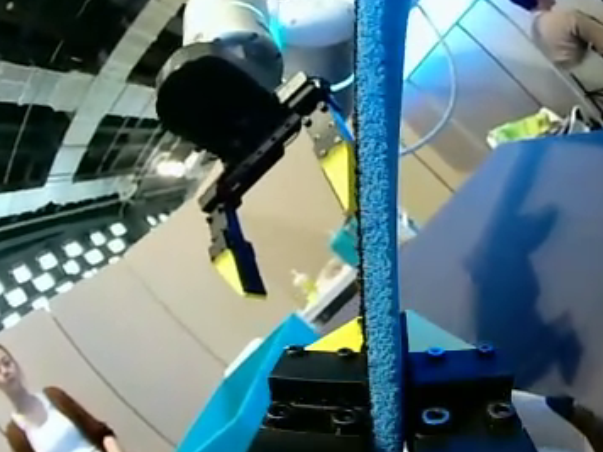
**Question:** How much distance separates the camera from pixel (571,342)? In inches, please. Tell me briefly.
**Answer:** Pixel (571,342) has a depth from the camera of 9.1 in.

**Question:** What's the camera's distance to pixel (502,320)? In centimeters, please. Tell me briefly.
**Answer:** Measured from the camera, pixel (502,320) is 35.1 cm away.

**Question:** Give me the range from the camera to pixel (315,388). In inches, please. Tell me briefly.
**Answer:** In this image, the depth of pixel (315,388) is roughly 2.8 in.

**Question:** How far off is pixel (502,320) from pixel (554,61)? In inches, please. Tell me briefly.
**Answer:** Pixel (554,61) and pixel (502,320) sit about 69.2 in from each other.

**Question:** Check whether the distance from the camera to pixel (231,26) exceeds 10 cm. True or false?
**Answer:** True.

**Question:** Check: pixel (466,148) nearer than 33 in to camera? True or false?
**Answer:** False.

